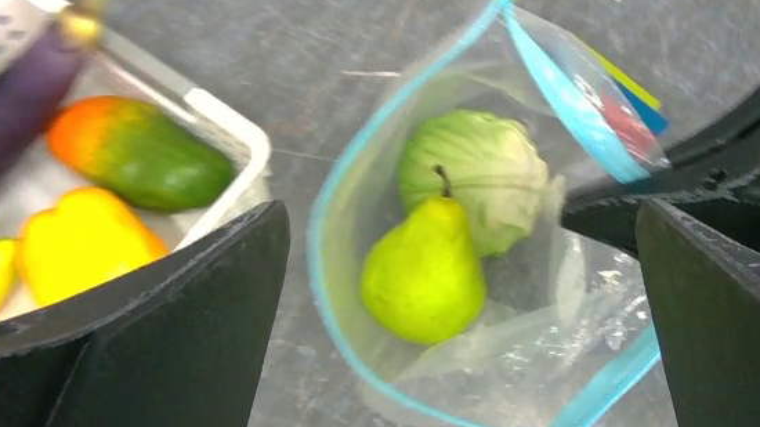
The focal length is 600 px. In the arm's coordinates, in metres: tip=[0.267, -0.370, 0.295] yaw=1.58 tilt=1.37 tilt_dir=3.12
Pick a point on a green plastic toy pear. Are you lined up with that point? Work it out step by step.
Green plastic toy pear: at (423, 281)
Going straight down, the gripper lands at: (413, 349)
Error right in the picture ≈ 0.003 m
Error up in the picture ≈ 0.032 m
Picture right, in the arm's axes = (cos(yaw), sin(yaw)) = (cos(1.58), sin(1.58)) = (-0.009, 1.000)
Picture up, in the arm's axes = (-sin(yaw), cos(yaw)) = (-1.000, -0.009)
Move = error right · picture right + error up · picture up = 0.003 · (-0.009, 1.000) + 0.032 · (-1.000, -0.009) = (-0.032, 0.003) m
New position = tip + move = (0.267, -0.370) + (-0.032, 0.003) = (0.235, -0.367) m
Distance to move = √((-0.032)² + 0.003²) = 0.032 m
Lined up (within 0.02 m)? 0.032 ≥ 0.02, so no
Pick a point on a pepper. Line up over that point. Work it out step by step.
Pepper: at (84, 239)
Going straight down, the gripper lands at: (413, 349)
Error right in the picture ≈ -0.186 m
Error up in the picture ≈ 0.054 m
Picture right, in the arm's axes = (cos(yaw), sin(yaw)) = (cos(1.58), sin(1.58)) = (-0.009, 1.000)
Picture up, in the arm's axes = (-sin(yaw), cos(yaw)) = (-1.000, -0.009)
Move = error right · picture right + error up · picture up = -0.186 · (-0.009, 1.000) + 0.054 · (-1.000, -0.009) = (-0.052, -0.186) m
New position = tip + move = (0.267, -0.370) + (-0.052, -0.186) = (0.215, -0.556) m
Distance to move = √((-0.052)² + (-0.186)²) = 0.193 m
Lined up already (within 0.02 m)? 0.193 ≥ 0.02, so no
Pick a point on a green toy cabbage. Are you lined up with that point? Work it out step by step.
Green toy cabbage: at (467, 140)
Going straight down, the gripper lands at: (413, 349)
Error right in the picture ≈ 0.027 m
Error up in the picture ≈ 0.121 m
Picture right, in the arm's axes = (cos(yaw), sin(yaw)) = (cos(1.58), sin(1.58)) = (-0.009, 1.000)
Picture up, in the arm's axes = (-sin(yaw), cos(yaw)) = (-1.000, -0.009)
Move = error right · picture right + error up · picture up = 0.027 · (-0.009, 1.000) + 0.121 · (-1.000, -0.009) = (-0.121, 0.026) m
New position = tip + move = (0.267, -0.370) + (-0.121, 0.026) = (0.146, -0.344) m
Distance to move = √((-0.121)² + 0.026²) = 0.124 m
Lined up (within 0.02 m)? 0.124 ≥ 0.02, so no
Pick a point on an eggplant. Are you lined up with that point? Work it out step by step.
Eggplant: at (7, 118)
Going straight down, the gripper lands at: (413, 349)
Error right in the picture ≈ -0.248 m
Error up in the picture ≈ 0.126 m
Picture right, in the arm's axes = (cos(yaw), sin(yaw)) = (cos(1.58), sin(1.58)) = (-0.009, 1.000)
Picture up, in the arm's axes = (-sin(yaw), cos(yaw)) = (-1.000, -0.009)
Move = error right · picture right + error up · picture up = -0.248 · (-0.009, 1.000) + 0.126 · (-1.000, -0.009) = (-0.124, -0.249) m
New position = tip + move = (0.267, -0.370) + (-0.124, -0.249) = (0.143, -0.619) m
Distance to move = √((-0.124)² + (-0.249)²) = 0.278 m
Lined up (within 0.02 m)? 0.278 ≥ 0.02, so no
